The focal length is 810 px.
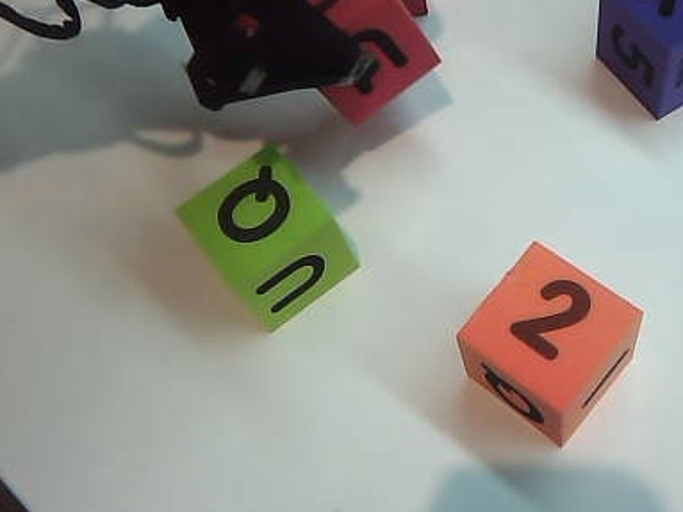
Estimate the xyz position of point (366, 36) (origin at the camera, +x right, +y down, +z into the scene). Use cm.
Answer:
(1.1, -9.2, 34.4)

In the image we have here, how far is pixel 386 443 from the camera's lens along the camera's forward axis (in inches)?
13.51

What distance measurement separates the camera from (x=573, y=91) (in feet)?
1.307

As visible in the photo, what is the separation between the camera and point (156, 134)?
1.464 feet

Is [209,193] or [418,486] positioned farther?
[209,193]

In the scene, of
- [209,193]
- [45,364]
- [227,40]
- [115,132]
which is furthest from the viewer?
[115,132]

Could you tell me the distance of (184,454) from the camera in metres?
0.363

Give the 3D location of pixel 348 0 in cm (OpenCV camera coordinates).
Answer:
(0.3, -10.5, 33.9)

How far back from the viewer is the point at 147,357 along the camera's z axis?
388 millimetres

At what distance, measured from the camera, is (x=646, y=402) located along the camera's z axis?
324mm

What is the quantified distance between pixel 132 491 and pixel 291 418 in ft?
0.240

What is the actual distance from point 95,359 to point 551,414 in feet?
0.710

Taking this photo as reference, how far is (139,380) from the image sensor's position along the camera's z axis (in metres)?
0.384

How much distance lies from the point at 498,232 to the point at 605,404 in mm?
94

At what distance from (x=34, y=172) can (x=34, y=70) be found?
0.070 m

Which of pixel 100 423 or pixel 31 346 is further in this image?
pixel 31 346

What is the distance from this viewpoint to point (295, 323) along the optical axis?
1.241 feet

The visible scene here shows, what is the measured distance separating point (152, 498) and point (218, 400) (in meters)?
0.048

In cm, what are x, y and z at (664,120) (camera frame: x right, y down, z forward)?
(15.6, -6.6, 37.9)

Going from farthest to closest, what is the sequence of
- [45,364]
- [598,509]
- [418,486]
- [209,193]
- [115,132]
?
1. [115,132]
2. [45,364]
3. [209,193]
4. [418,486]
5. [598,509]

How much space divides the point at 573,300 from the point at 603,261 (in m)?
0.067

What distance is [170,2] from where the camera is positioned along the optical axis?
292 mm

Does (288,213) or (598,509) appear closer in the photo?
(598,509)
